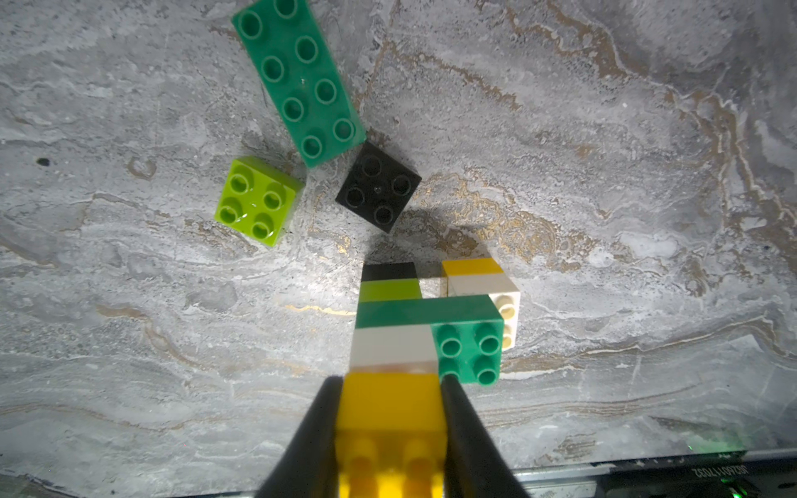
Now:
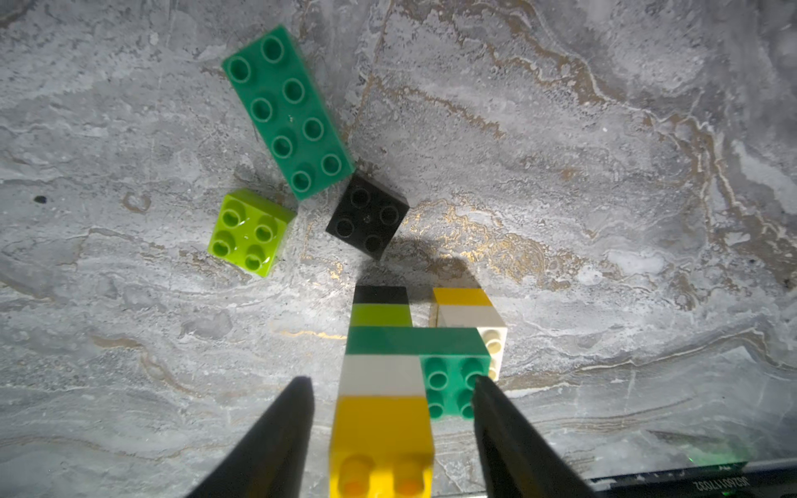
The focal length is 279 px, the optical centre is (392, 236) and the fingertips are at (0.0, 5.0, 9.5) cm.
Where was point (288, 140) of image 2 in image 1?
[299, 103]
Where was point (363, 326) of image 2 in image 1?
[372, 301]
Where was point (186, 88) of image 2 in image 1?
[194, 47]
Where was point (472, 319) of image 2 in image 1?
[484, 286]
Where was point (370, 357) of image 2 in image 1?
[381, 329]
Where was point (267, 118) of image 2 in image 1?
[278, 78]
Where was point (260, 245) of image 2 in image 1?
[268, 213]
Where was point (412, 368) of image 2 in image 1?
[424, 342]
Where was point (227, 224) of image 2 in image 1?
[235, 190]
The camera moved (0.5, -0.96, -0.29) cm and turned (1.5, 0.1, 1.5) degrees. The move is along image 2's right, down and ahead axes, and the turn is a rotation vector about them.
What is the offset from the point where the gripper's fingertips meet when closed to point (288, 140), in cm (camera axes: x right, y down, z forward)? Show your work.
Match in image 1: (299, 103)
Lens distortion: small
Corrected for the turn = (299, 103) rotated by (-1.5, -0.1, -1.5) degrees = (296, 114)
Shift in y = 114 − 140 = -26 px
Pixels from centre = 114 − 236 = -122 px
Depth = (focal length × move down − pixels from centre × move ahead) ÷ shift = (279 × (-0.96) − (-122) × (-0.29)) ÷ (-26) = (-267.84 − 35.38) ÷ (-26) = -303.22 ÷ (-26) = 11.7 cm
Right of the camera ≈ -4.4 cm
Down from the camera ≈ -3.7 cm
From the fingertips = (right, down, depth) − fingertips = (-4.4, -3.7, 11.7) − (0.0, 5.0, 9.5) = (-4.4, -8.7, 2.2) cm
Is that point where the fingertips would close? no
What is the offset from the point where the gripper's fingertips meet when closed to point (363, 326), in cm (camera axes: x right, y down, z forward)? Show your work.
Match in image 1: (372, 301)
Lens distortion: small, but non-square pixels can throw off triangulation
Estimated depth ≈ 13.6 cm
Right of the camera ≈ -1.4 cm
Down from the camera ≈ 4.1 cm
From the fingertips = (right, down, depth) − fingertips = (-1.4, 4.1, 13.6) − (0.0, 5.0, 9.5) = (-1.4, -0.9, 4.1) cm
Is that point where the fingertips would close? no
